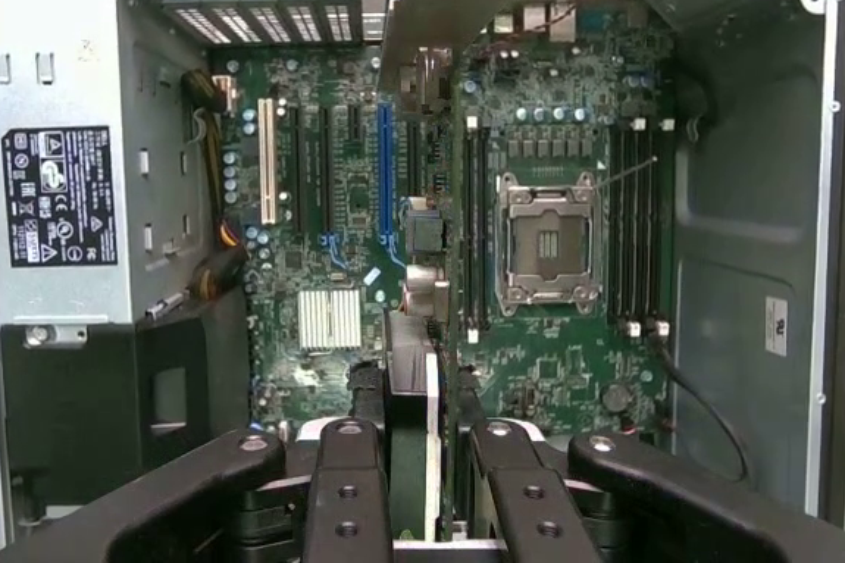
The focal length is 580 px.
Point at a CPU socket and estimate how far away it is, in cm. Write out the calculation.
Position in the image: (545, 224)
Opposite edges: (546, 188), (548, 304)
Size in pixels = √((548 - 546)² + (304 - 188)²) = 116 px
Actual size ≈ 8.3 cm
Depth = focal length × actual size / size in pixels = 580 × 8.3 / 116 = 41.5 cm
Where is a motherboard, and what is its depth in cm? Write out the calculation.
Position in the image: (565, 184)
Opposite edges: (243, 232), (670, 217)
Size in pixels = √((670 - 243)² + (232 - 217)²) = 427 px
Actual size ≈ 30.5 cm
Depth = focal length × actual size / size in pixels = 580 × 30.5 / 427 = 41.4 cm
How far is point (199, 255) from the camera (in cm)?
37.6
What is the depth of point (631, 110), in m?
0.405
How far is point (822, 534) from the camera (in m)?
0.077
